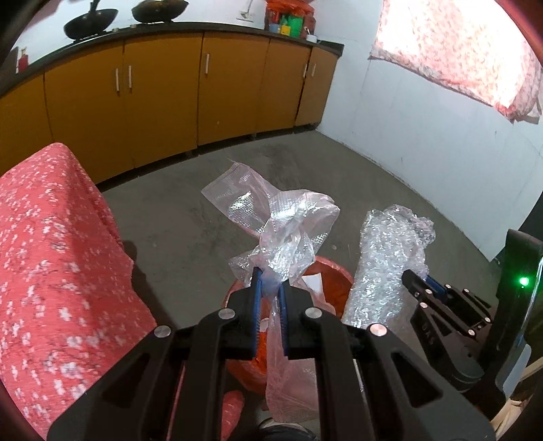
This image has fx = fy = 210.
Query: which of the spot at pixel [370, 136] and the spot at pixel [164, 274] does the camera see from farther away
Result: The spot at pixel [370, 136]
Query: Is the spot at pixel [332, 195] less than 0.6m out from the lens? Answer yes or no.
Result: No
Query: Which of the spot at pixel [160, 336] or the spot at pixel [333, 234] is the shorter distance from the camera?
Result: The spot at pixel [160, 336]
Query: Could you figure out which of the spot at pixel [282, 142] and the spot at pixel [315, 190] is farther away?
Result: The spot at pixel [282, 142]
